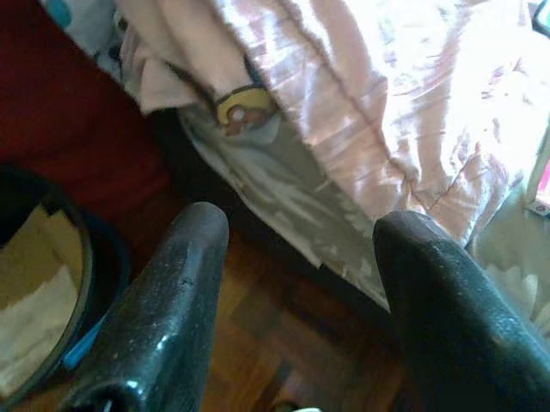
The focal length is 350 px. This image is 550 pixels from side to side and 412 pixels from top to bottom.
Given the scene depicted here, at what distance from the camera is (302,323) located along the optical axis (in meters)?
0.663

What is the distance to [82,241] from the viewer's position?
0.398m

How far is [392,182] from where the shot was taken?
30.5 cm

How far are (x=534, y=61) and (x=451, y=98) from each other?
120mm

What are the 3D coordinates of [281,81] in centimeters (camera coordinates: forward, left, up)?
(29.8, -0.7, 10.4)

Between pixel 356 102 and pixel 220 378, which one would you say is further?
pixel 220 378

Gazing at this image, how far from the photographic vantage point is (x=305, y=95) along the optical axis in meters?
0.305

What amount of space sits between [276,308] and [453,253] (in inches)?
24.90

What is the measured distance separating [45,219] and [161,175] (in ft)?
0.959

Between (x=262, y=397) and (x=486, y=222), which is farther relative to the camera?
(x=262, y=397)

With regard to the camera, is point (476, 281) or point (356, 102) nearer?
point (476, 281)

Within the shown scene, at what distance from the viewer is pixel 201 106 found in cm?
34.8

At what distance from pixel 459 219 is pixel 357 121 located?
12.1 centimetres

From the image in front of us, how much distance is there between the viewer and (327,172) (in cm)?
32.8

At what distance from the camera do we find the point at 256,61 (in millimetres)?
290

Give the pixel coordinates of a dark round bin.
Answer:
(34, 284)

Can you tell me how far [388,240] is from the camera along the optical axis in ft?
0.308

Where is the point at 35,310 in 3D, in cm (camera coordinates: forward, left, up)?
(50.2, 34.3, -15.5)
